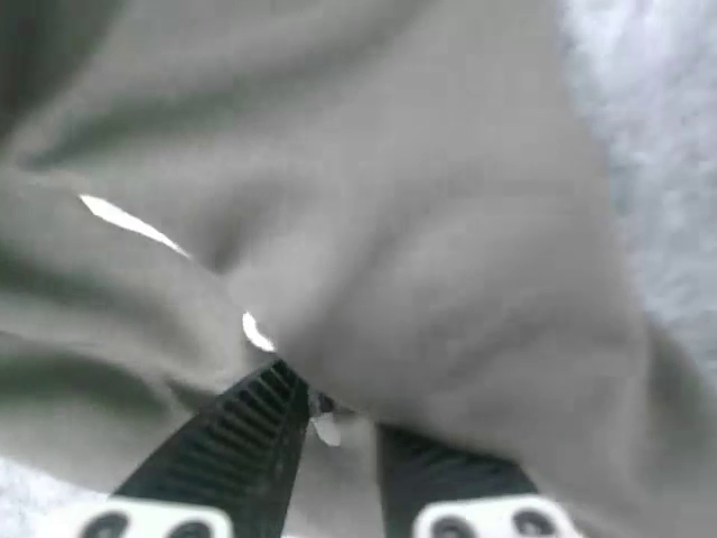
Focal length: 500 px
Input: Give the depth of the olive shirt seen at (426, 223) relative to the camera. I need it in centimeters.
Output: I'd estimate 10.2 cm.
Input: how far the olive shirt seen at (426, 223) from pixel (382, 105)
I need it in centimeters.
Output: roughly 2.4 cm
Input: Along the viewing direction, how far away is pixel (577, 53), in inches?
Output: The depth is 3.6 in.
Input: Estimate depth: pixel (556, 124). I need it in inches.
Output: It's 3.7 in away.
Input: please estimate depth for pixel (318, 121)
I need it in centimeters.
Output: Around 10.0 cm.
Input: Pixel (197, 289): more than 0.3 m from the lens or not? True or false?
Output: False
